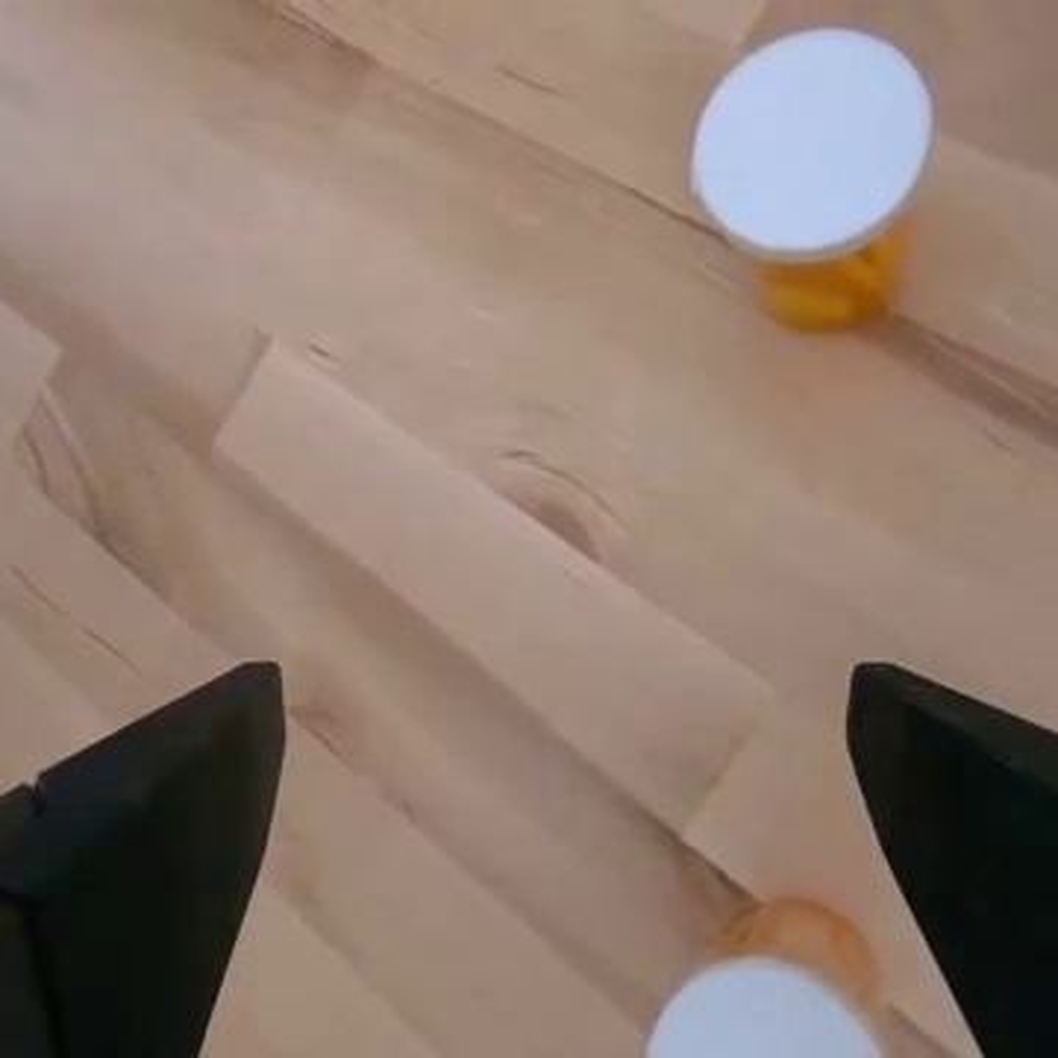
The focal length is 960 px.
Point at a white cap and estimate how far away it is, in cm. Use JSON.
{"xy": [818, 116], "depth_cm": 18.5}
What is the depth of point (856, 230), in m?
0.180
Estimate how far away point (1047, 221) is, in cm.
22.7
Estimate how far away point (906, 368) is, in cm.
23.6
